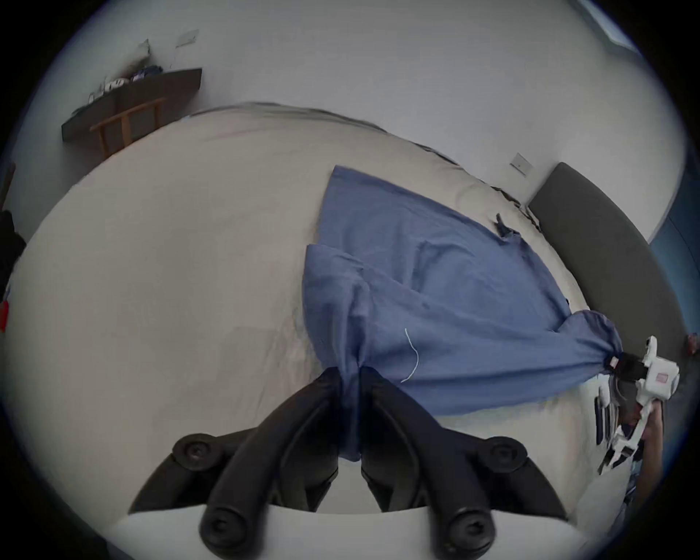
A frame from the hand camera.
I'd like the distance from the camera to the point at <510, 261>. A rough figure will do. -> ~39 centimeters.
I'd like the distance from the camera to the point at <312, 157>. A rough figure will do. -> ~39 centimeters.
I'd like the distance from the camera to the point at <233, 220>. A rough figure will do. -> ~22 centimeters.
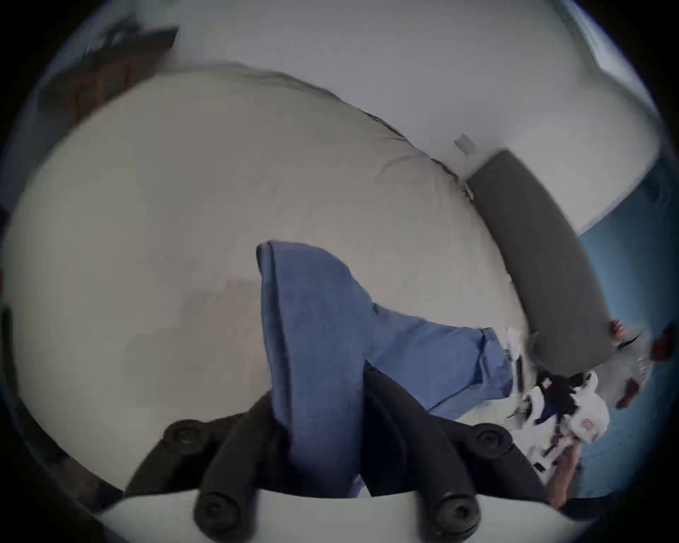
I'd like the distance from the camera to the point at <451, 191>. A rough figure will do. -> ~93 centimeters.
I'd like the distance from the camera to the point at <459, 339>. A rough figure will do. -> ~35 centimeters.
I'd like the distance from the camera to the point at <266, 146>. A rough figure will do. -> ~40 centimeters.
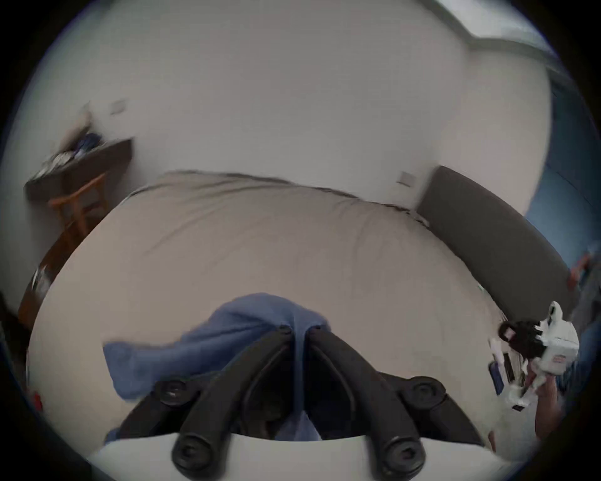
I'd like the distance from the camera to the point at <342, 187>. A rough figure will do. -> ~119 centimeters.
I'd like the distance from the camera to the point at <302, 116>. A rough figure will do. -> ~87 centimeters.
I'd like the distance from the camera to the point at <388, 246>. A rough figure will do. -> ~76 centimeters.
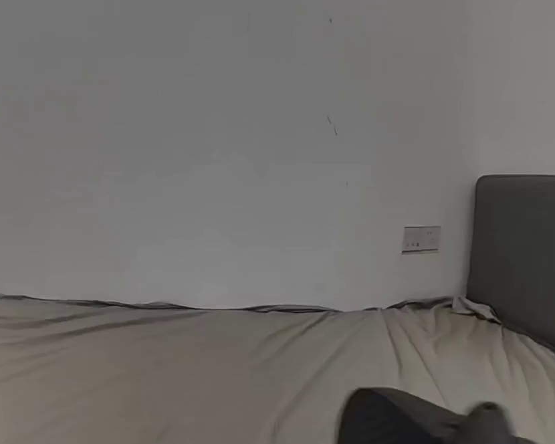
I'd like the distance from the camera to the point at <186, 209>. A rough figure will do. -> ~126 centimeters.
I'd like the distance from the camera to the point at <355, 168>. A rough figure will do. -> ~138 centimeters.
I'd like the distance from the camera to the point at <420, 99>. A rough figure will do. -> ~141 centimeters.
